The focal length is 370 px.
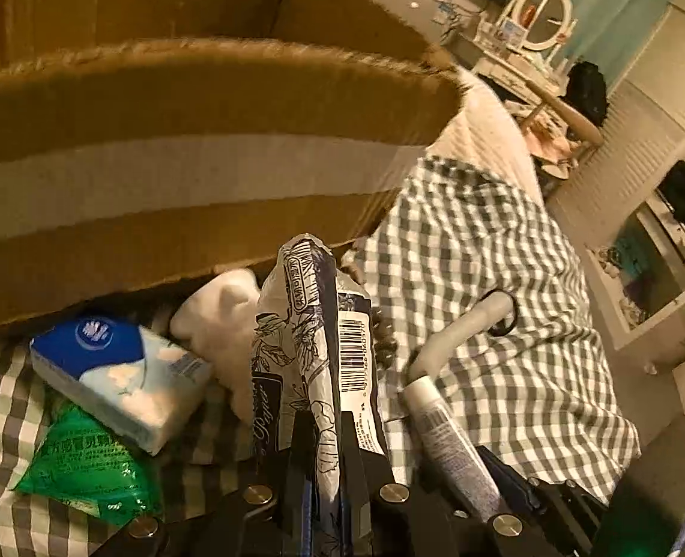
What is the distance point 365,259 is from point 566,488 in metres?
0.212

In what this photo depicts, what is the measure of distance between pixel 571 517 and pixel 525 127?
5.274 feet

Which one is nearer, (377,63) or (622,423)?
(377,63)

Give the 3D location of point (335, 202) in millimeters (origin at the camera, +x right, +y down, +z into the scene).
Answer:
(-3, -35, 167)

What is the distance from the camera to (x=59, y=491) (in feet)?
0.301

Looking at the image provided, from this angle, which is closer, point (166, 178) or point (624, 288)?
point (166, 178)

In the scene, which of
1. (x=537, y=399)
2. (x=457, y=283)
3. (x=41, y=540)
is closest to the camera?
(x=41, y=540)

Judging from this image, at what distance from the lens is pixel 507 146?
1.367 feet

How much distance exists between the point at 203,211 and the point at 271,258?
0.053 m

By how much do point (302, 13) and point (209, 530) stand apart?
30.6 cm

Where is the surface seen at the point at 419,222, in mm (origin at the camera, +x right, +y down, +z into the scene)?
(66, -49, 312)

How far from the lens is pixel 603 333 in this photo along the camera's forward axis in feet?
5.475

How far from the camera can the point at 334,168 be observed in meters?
0.146

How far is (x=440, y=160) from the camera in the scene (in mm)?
372

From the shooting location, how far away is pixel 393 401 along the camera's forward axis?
20.7cm

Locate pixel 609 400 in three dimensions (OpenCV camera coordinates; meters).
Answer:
(0.266, 0.108, 0.281)

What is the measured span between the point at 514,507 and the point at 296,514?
6.24 inches

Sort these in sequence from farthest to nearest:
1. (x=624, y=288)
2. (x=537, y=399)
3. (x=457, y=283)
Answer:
(x=624, y=288) → (x=457, y=283) → (x=537, y=399)

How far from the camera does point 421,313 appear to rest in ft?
0.866

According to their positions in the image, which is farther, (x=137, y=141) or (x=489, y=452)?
(x=489, y=452)

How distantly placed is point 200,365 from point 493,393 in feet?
0.631

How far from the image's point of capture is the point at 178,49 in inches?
3.03

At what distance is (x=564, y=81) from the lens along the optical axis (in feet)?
5.961
